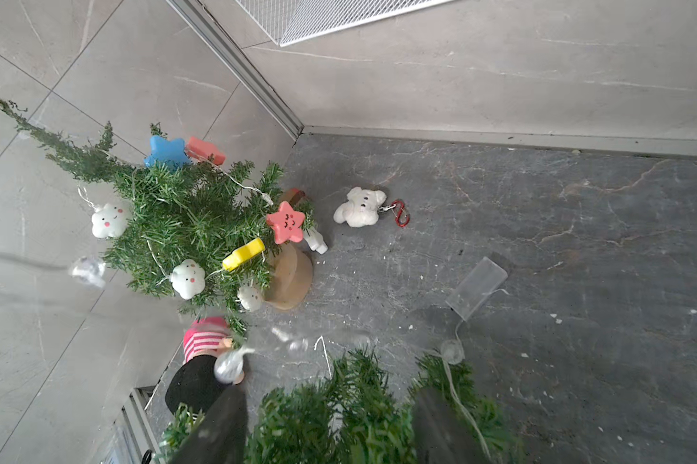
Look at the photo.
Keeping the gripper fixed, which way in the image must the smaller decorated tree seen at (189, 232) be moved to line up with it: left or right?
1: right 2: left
1
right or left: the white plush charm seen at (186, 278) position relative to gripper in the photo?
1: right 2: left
2
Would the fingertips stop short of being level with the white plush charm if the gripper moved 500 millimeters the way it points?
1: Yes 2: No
2
